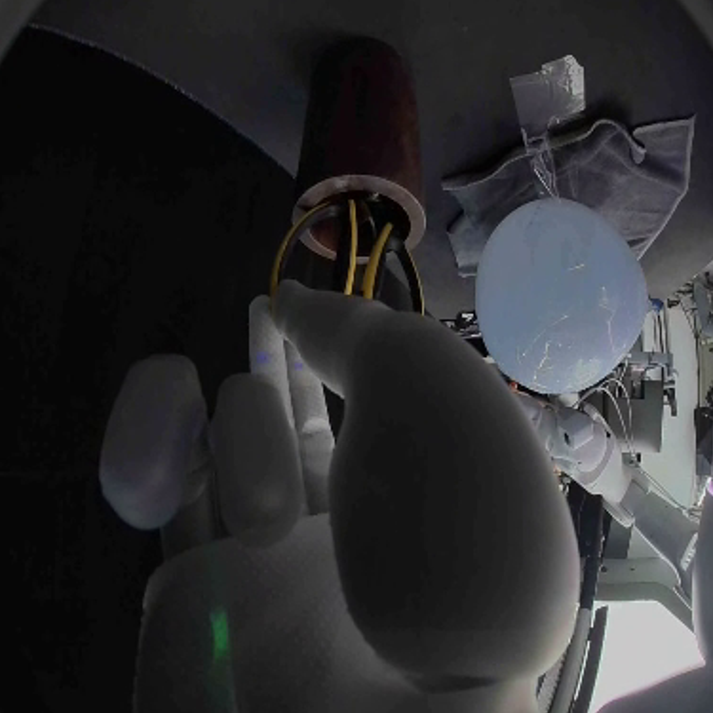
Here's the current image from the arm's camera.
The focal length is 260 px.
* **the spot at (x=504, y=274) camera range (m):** 0.22
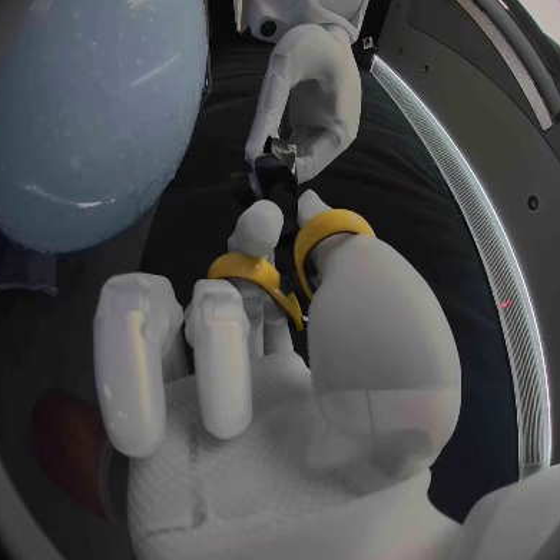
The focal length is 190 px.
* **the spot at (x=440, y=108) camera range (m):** 0.94
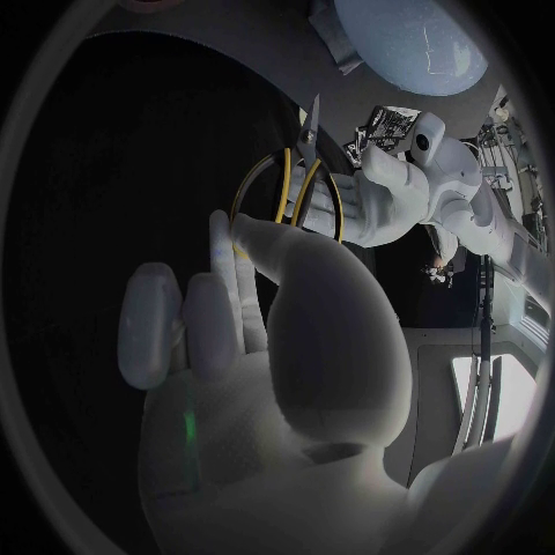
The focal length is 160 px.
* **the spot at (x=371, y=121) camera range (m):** 0.32
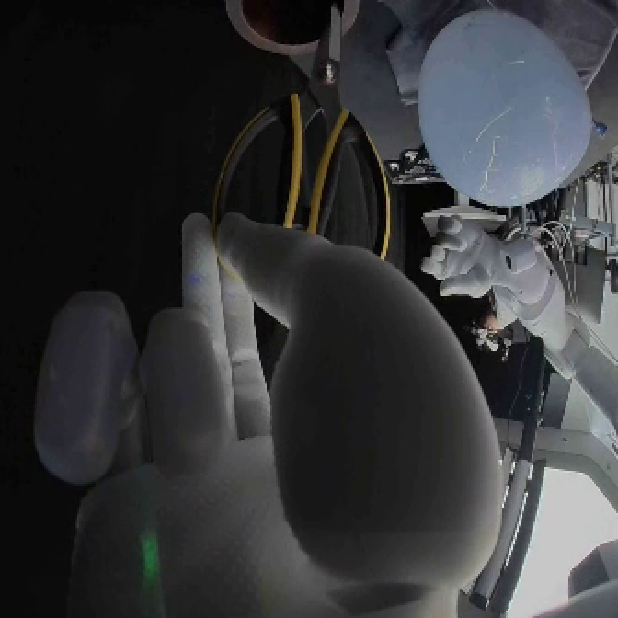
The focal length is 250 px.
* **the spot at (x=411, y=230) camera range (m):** 2.58
